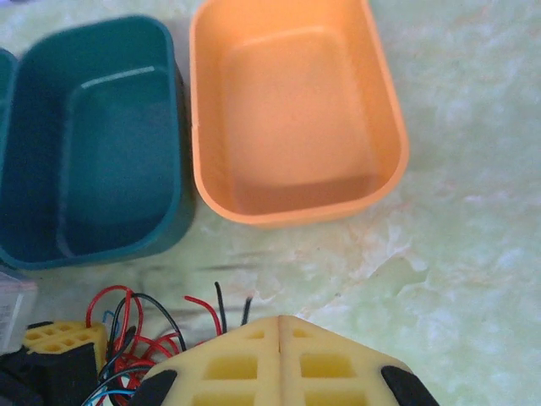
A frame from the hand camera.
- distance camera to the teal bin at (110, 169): 34.4 centimeters
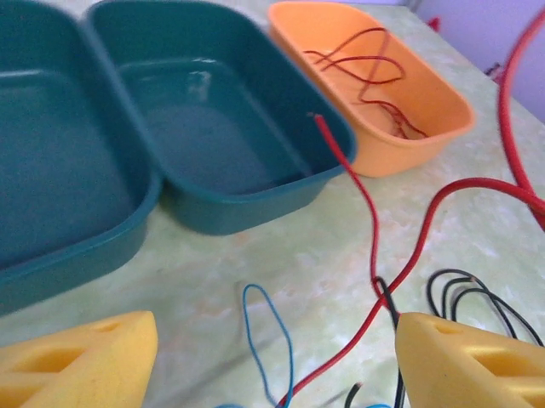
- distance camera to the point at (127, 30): 31.3 centimeters
